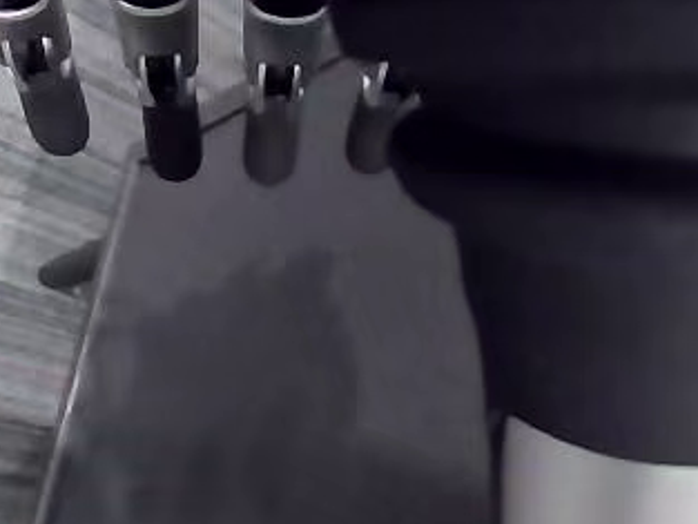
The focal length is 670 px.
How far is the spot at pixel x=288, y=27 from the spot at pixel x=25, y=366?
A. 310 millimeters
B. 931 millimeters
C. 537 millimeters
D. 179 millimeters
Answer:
C
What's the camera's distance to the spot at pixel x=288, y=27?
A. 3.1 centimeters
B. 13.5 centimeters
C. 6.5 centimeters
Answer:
B
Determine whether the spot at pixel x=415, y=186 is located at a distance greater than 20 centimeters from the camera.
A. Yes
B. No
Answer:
B
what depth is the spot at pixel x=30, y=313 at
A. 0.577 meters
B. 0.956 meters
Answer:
A
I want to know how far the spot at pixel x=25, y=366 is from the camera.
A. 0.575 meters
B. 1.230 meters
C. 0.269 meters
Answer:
A
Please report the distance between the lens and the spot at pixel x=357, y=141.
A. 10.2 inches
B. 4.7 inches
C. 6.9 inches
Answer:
C
